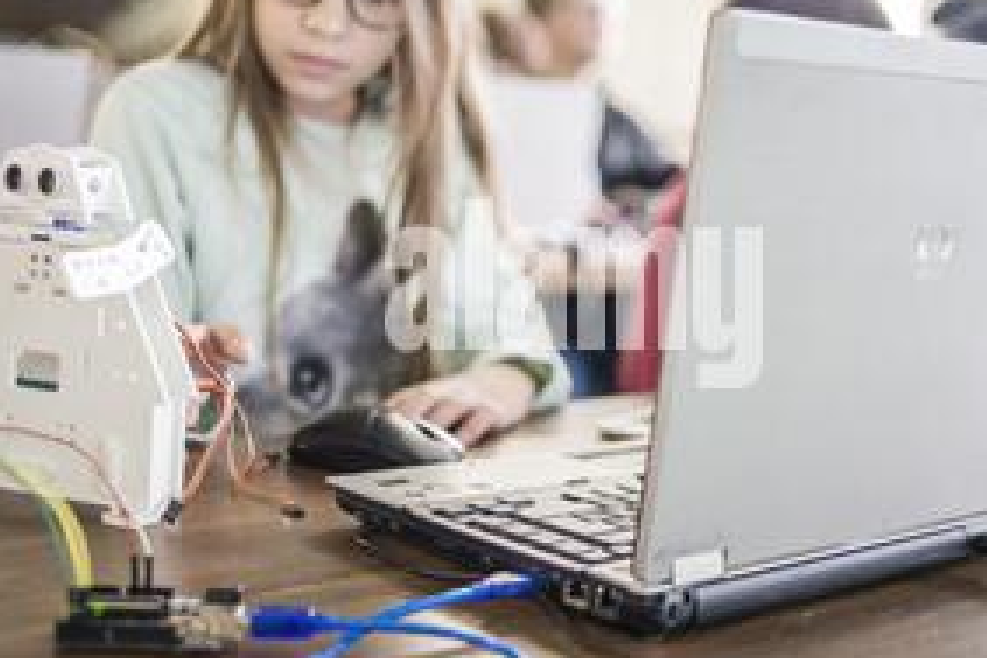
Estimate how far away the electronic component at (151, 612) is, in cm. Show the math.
Endpoints: (59, 618), (249, 626)
Actual span ≈ 8.3 cm
Apparent span = √((249 - 59)² + (626 - 618)²) = 190 px
Focal length ≈ 1460 px
Distance from the camera = focal length · actual span / apparent span = 1460 · 8.3 / 190 = 63.8 cm
